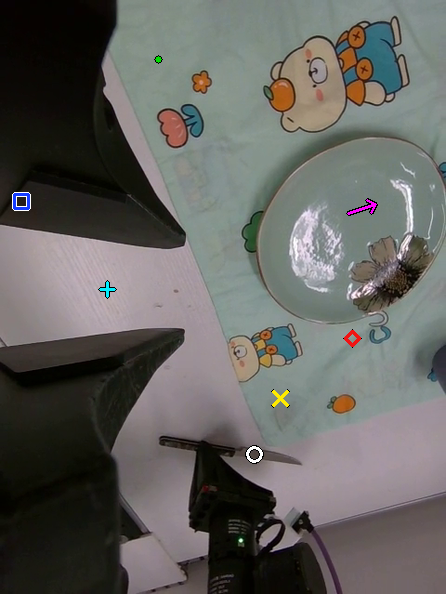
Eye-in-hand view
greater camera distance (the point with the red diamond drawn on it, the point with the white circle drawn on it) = point with the white circle drawn on it
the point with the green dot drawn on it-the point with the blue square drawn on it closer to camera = point with the blue square drawn on it
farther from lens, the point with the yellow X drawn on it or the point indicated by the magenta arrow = point with the yellow X drawn on it
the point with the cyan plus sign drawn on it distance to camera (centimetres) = 39
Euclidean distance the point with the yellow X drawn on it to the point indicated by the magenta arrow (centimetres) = 28
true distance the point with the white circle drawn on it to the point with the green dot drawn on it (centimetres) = 51
